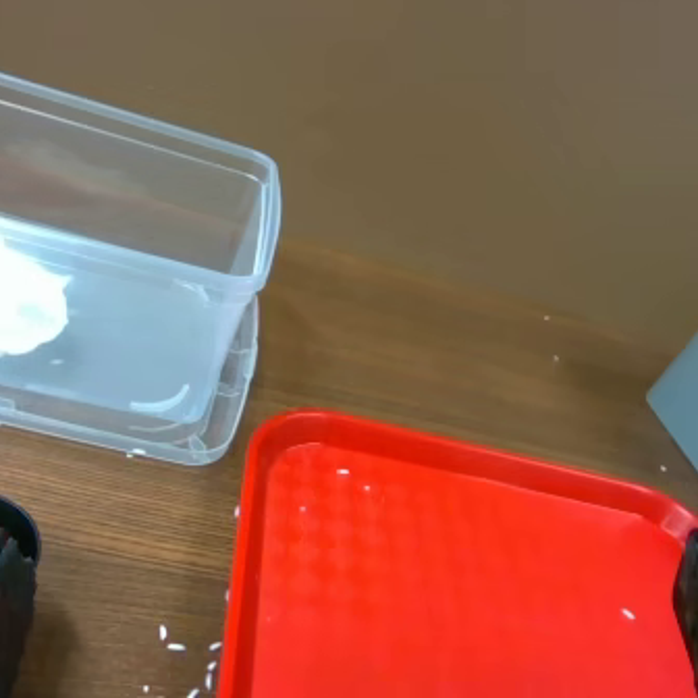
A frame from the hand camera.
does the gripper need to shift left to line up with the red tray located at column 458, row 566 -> no
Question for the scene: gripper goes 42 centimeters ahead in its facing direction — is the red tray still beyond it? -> no
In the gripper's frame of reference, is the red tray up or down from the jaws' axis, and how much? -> 18.7 centimeters down
